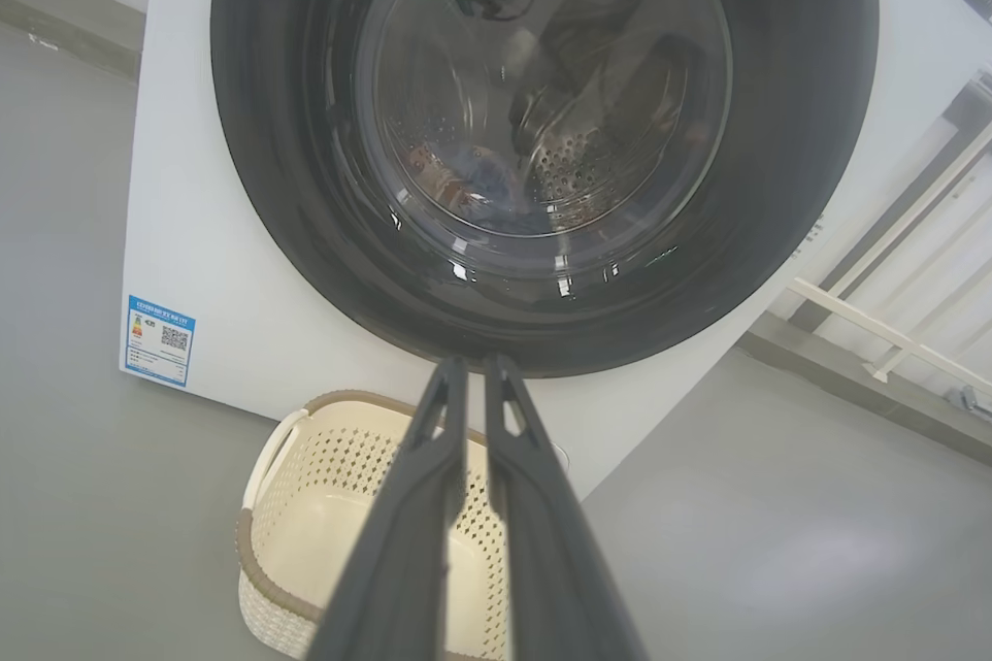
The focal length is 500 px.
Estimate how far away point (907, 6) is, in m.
0.355
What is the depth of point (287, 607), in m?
0.349
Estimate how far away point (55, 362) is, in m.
0.551
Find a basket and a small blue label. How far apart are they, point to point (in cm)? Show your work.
Basket: pixel (327, 456), depth ≈ 56.3 cm
Small blue label: pixel (157, 329), depth ≈ 52.3 cm
Offset in the image plane ≈ 22.3 cm
Depth offset = 56.3 - 52.3 = 4.0 cm
Distance = √(offset in the image plane² + depth offset²) = √(22.3² + 4.0²) = 22.7 cm
